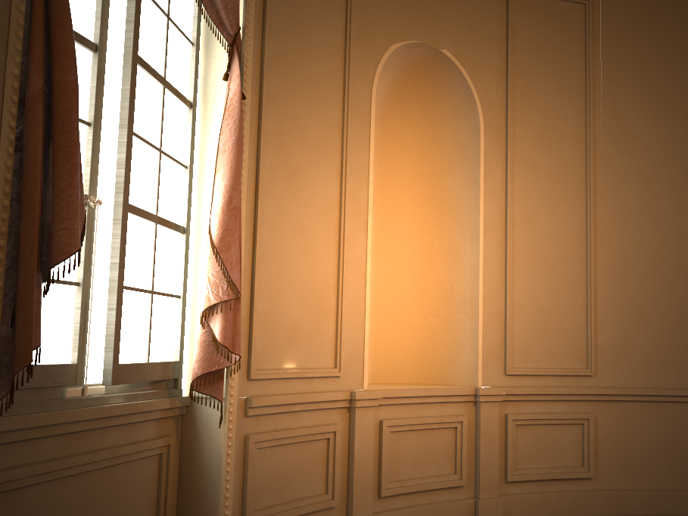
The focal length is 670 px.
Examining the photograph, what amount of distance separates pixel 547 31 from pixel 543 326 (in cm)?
217

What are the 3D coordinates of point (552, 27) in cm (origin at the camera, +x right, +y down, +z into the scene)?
(154, -170, 494)

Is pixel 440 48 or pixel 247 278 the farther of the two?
pixel 440 48

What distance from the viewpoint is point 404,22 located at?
14.3ft

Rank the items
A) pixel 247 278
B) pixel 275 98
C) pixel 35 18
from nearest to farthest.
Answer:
pixel 35 18 → pixel 247 278 → pixel 275 98

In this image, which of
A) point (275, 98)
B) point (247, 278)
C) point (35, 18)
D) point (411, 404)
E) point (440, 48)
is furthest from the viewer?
point (440, 48)

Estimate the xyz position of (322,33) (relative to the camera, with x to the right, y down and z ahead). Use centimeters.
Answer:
(-12, -127, 386)

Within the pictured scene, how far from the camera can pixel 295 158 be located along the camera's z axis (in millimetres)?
3636

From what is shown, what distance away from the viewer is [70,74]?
2.09 metres

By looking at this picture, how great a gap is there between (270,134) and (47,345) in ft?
5.09

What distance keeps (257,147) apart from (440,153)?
182 cm

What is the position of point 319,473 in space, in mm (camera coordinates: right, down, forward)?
(-131, 1170, 3626)

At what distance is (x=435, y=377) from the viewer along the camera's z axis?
462 centimetres

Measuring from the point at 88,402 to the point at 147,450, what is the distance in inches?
18.4

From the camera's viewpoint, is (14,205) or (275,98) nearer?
(14,205)

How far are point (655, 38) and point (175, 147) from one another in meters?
3.84

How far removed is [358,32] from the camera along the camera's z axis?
161 inches

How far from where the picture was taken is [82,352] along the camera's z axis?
2.61 metres

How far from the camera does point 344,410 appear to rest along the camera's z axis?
3.79 metres

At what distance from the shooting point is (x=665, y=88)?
4993mm

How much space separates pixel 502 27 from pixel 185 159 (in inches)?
105

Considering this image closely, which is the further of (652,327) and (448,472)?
(652,327)

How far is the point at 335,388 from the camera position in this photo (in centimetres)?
375
